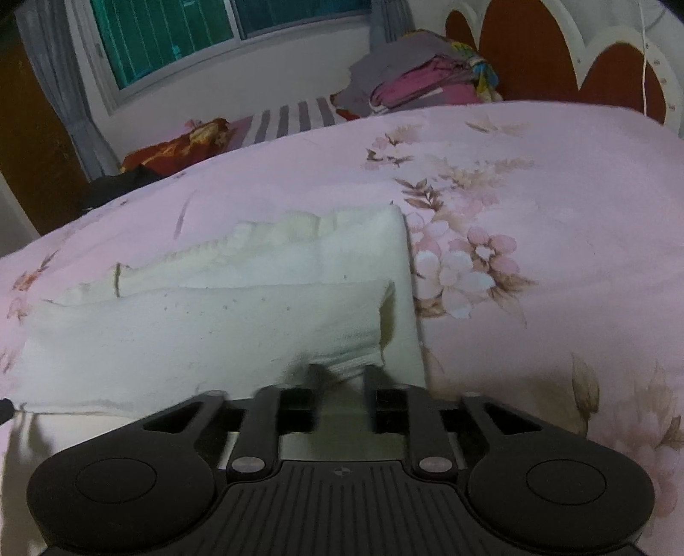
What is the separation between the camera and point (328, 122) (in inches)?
45.56

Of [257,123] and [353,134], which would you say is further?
[257,123]

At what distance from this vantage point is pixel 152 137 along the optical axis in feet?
4.847

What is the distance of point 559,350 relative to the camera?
15.1 cm

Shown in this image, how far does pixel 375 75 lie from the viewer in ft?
3.586

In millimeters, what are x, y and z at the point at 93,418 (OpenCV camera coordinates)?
(-181, 90, 168)

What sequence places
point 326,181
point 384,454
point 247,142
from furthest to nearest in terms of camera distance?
point 247,142 → point 326,181 → point 384,454

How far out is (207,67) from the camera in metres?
1.293

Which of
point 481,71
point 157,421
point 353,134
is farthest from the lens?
point 481,71

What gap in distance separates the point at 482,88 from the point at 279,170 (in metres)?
1.097

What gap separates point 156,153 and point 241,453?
1.514 m

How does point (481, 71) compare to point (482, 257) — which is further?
point (481, 71)

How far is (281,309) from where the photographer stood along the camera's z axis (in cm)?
19.4

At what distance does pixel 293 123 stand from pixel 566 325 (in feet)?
4.523

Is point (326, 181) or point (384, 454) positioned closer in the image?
point (384, 454)

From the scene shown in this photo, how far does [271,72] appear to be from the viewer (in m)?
1.387

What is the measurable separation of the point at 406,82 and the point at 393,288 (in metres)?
1.121

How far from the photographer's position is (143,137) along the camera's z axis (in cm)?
145.9

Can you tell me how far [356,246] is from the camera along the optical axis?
23.1 centimetres

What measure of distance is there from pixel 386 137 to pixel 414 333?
271 mm

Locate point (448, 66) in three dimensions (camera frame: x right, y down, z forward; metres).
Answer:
(0.406, -0.852, 0.909)

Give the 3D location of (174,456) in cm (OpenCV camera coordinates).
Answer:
(-3.5, 3.4, 5.5)

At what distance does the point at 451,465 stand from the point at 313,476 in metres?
0.028
